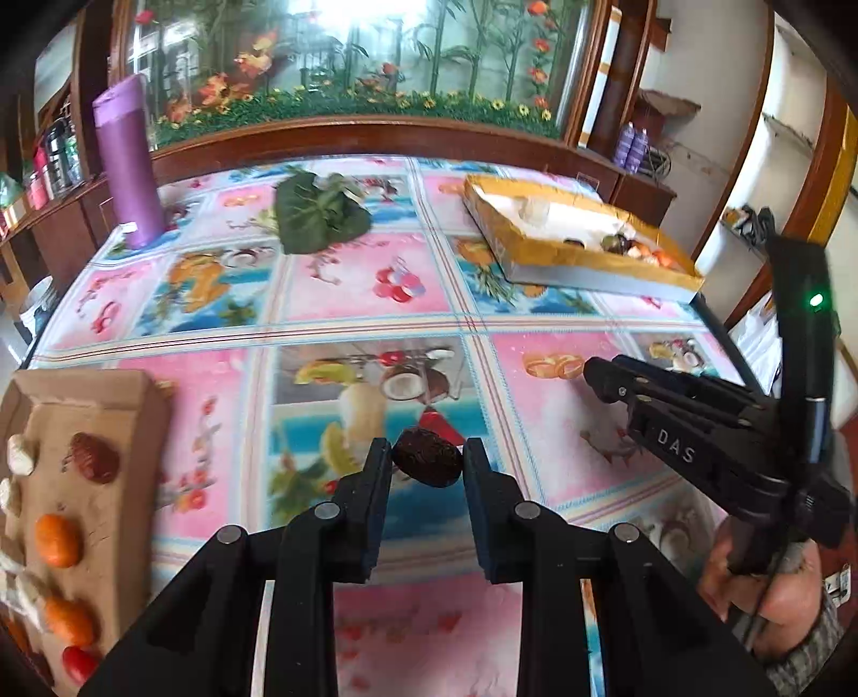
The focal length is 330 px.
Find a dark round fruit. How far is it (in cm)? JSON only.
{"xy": [424, 455], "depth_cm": 12.1}
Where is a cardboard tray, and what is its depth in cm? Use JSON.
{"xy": [546, 262], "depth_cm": 25.8}
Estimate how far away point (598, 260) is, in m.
0.259
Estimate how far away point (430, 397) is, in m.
0.194
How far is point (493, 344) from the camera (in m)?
0.229
